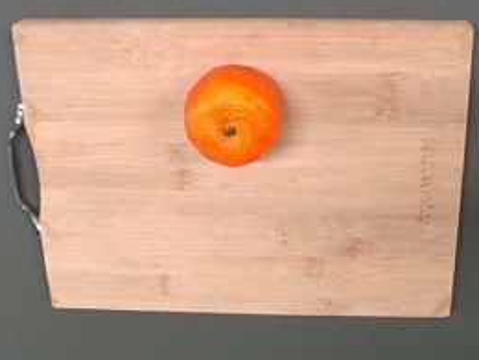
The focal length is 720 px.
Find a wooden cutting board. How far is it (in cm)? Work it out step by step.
Location: (338, 222)
Opposite edges: (37, 162), (460, 170)
Span in the image = sqrt((460 - 37)^2 + (170 - 162)^2) = 423 px
True span ≈ 32.3 cm
Depth = focal length * true span / span in the image = 720 * 32.3 / 423 = 55.0 cm
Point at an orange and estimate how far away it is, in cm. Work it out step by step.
Location: (236, 102)
Opposite edges: (233, 65), (233, 165)
Span in the image = 165 - 65 = 100 px
True span ≈ 6.8 cm
Depth = focal length * true span / span in the image = 720 * 6.8 / 100 = 49.0 cm
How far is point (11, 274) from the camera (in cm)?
59.6
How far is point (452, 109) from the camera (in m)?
0.518
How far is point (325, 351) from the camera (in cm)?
60.7
